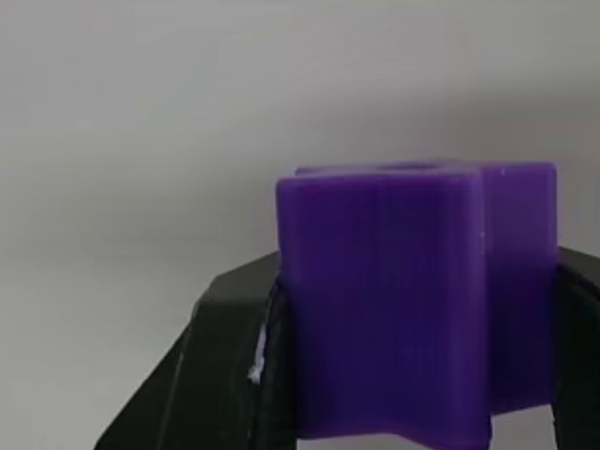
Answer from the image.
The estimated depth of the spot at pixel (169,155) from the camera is 11.4 cm.
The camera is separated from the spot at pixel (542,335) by 8.6 cm.
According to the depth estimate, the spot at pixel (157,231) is 11.4 cm from the camera.
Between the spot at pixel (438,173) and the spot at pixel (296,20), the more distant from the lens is the spot at pixel (296,20).
